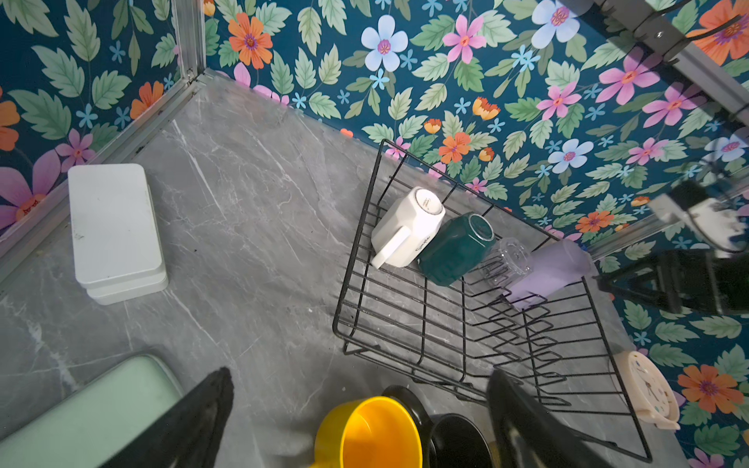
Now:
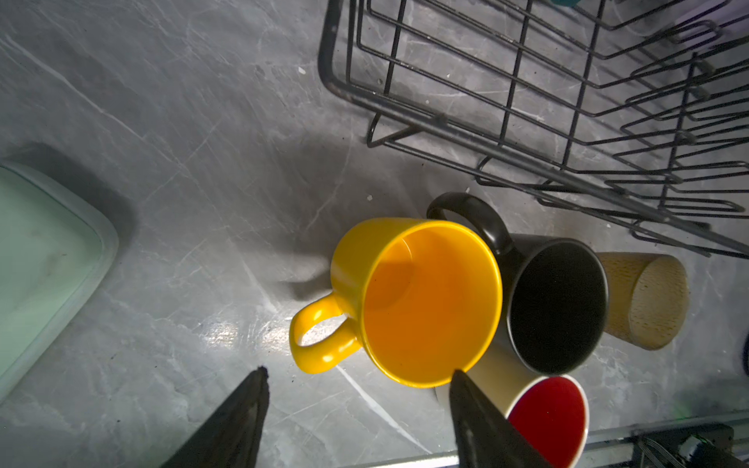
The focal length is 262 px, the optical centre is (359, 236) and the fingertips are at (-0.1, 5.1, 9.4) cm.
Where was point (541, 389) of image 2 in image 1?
out of view
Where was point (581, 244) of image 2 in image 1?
[467, 419]
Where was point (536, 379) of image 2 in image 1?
out of view
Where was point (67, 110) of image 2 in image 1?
[182, 327]
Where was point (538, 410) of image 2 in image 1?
out of view
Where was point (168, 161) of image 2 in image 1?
[226, 358]
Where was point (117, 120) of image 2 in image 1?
[206, 333]
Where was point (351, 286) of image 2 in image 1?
[329, 454]
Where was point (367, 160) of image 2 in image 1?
[343, 363]
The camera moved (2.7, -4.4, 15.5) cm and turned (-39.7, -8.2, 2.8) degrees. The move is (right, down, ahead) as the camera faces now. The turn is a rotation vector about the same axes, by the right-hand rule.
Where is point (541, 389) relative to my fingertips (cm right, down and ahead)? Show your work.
Match in image 1: out of view, so can't triangulate
Depth: about 21.2 cm
Right of the camera: about 14.8 cm
Down from the camera: about 11.6 cm
Offset = (right, down, depth) - fingertips = (14.8, 11.6, 21.2) - (-0.1, 5.1, 9.4) = (14.9, 6.5, 11.8) cm
Between the fingers? no
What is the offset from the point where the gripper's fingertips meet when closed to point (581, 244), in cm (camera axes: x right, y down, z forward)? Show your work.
Match in image 1: (467, 419)
Lens distortion: small
Corrected for the turn = (467, 419) rotated by (39.7, 8.2, -2.8) degrees = (494, 213)
Disparity in x = 494 - 581 = -87 px
Pixels from centre = 494 - 359 = 135 px
Depth = (focal length * move right - pixels from centre * move ahead) / disparity = (262 * 2.7 - 135 * 15.5) / (-87) = (707.4 - 2092.5) / (-87) = -1385.1 / (-87) = 15.9 cm
Right of the camera: about 13.6 cm
Down from the camera: about 0.4 cm
Offset = (right, down, depth) - fingertips = (13.6, 0.4, 15.9) - (-0.1, 5.1, 9.4) = (13.7, -4.7, 6.5) cm
Between the fingers? no
